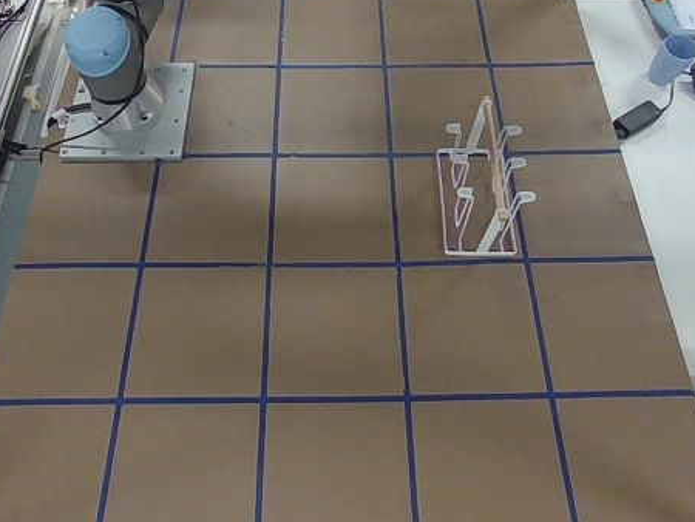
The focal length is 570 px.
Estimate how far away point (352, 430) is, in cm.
92.3
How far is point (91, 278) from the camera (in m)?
1.052
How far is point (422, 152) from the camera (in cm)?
118.3
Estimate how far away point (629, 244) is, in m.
1.076
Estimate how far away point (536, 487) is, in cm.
87.7
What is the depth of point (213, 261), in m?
1.066
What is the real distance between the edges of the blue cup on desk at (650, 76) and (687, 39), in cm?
11.4
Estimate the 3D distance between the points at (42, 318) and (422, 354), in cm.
67.4
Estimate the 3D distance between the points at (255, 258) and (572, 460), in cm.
62.2
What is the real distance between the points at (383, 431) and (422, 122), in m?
0.621
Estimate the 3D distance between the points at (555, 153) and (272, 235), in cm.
60.5
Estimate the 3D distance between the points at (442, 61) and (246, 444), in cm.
89.1
